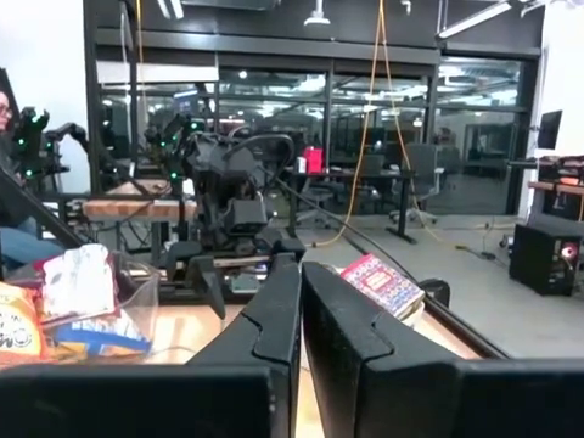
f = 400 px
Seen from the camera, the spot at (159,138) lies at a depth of 1.84 meters.
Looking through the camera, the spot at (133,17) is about 3.43 meters away.
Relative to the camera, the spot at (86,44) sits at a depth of 2.31 meters.
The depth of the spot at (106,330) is 0.47 meters.
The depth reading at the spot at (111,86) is 3.45 meters.
